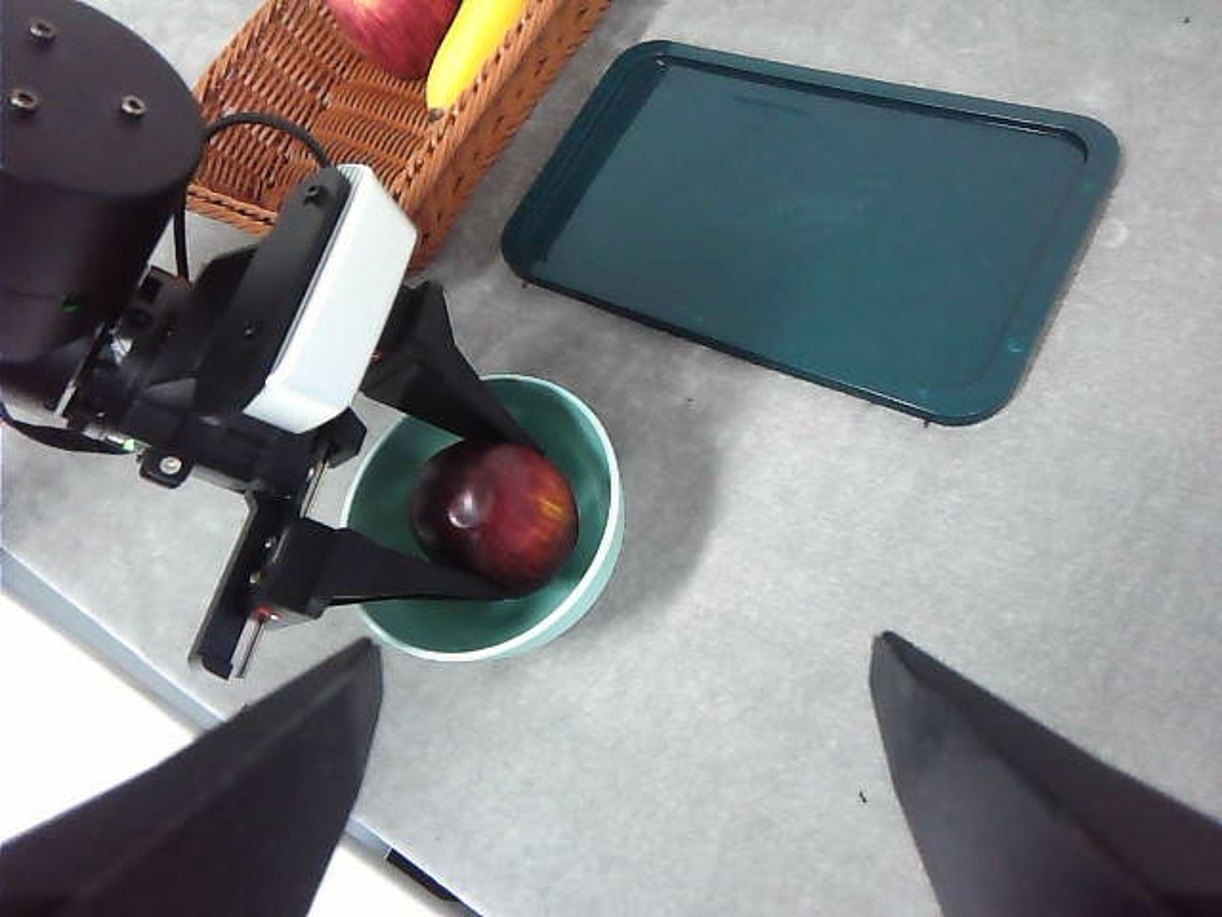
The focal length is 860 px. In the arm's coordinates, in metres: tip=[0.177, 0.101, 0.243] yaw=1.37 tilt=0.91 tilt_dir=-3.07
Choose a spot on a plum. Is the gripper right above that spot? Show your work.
Plum: at (499, 512)
Where the gripper would land: (822, 824)
Error right in the picture ≈ -0.098 m
Error up in the picture ≈ 0.099 m
Picture right, in the arm's axes = (cos(yaw), sin(yaw)) = (cos(1.37), sin(1.37)) = (0.199, 0.980)
Picture up, in the arm's axes = (-sin(yaw), cos(yaw)) = (-0.980, 0.199)
Move = error right × picture right + error up × picture up = -0.098 × (0.199, 0.980) + 0.099 × (-0.980, 0.199) = (-0.117, -0.076) m
Target = tip + move = (0.177, 0.101) + (-0.117, -0.076) = (0.060, 0.025) m
Length of the move = √((-0.117)² + (-0.076)²) = 0.140 m
Lined up (within 0.02 m)? 0.140 ≥ 0.02, so no
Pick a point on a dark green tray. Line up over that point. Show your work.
Dark green tray: at (841, 230)
Where the gripper would land: (822, 824)
Error right in the picture ≈ 0.036 m
Error up in the picture ≈ 0.256 m
Picture right, in the arm's axes = (cos(yaw), sin(yaw)) = (cos(1.37), sin(1.37)) = (0.199, 0.980)
Picture up, in the arm's axes = (-sin(yaw), cos(yaw)) = (-0.980, 0.199)
Move = error right × picture right + error up × picture up = 0.036 × (0.199, 0.980) + 0.256 × (-0.980, 0.199) = (-0.244, 0.086) m
Target = tip + move = (0.177, 0.101) + (-0.244, 0.086) = (-0.067, 0.187) m
Length of the move = √((-0.244)² + 0.086²) = 0.259 m
Lined up already (within 0.02 m)? 0.259 ≥ 0.02, so no
